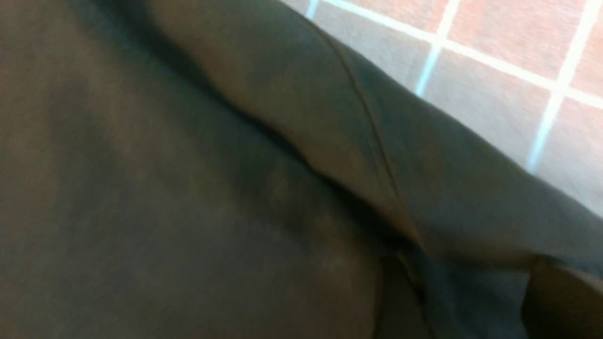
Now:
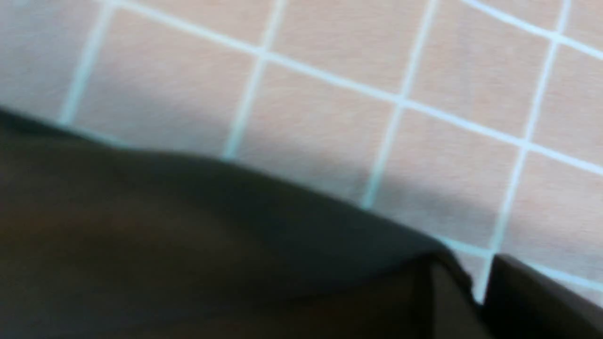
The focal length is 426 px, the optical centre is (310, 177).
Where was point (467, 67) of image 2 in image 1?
out of view
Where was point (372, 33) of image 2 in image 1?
out of view
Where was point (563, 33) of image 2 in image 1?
out of view
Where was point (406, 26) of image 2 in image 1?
out of view
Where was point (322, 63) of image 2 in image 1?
out of view
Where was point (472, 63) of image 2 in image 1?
out of view
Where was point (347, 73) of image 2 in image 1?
out of view
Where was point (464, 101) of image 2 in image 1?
out of view
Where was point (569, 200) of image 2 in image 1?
out of view
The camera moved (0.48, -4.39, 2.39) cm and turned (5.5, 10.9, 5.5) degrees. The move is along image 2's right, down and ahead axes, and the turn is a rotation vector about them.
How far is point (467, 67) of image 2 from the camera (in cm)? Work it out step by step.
In image 1: out of view, so can't triangulate
Depth ≈ 13.6 cm
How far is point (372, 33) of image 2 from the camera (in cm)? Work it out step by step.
In image 1: out of view, so can't triangulate
Depth ≈ 13.1 cm
